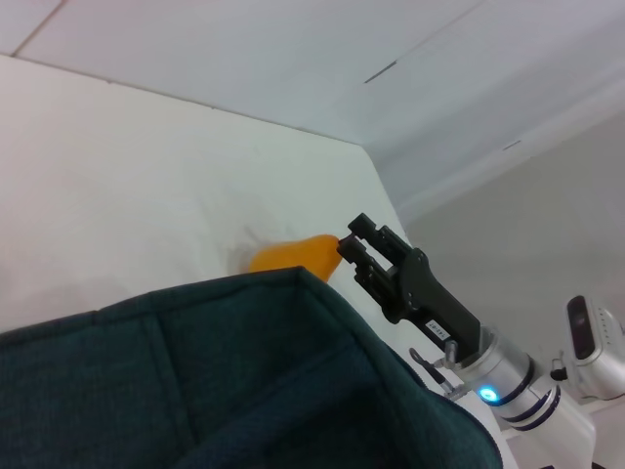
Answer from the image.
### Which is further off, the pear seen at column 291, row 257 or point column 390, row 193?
Point column 390, row 193

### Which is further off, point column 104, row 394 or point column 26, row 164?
Point column 26, row 164

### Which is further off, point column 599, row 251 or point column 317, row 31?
Point column 599, row 251

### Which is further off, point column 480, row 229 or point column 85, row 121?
Point column 480, row 229

